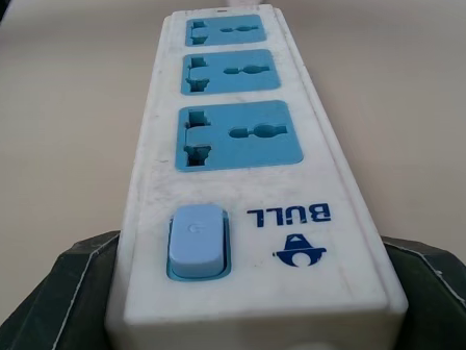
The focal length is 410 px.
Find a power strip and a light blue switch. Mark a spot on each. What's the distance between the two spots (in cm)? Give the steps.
Power strip: at (254, 273), depth ≈ 7.5 cm
Light blue switch: at (196, 252), depth ≈ 7.6 cm
Offset in the image plane ≈ 1.1 cm
Depth offset = 7.6 - 7.5 = 0.1 cm
Total distance = √(offset in the image plane² + depth offset²) = √(1.1² + 0.1²) = 1.1 cm
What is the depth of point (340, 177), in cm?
9.2
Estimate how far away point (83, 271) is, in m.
0.072
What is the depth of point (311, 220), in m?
0.083
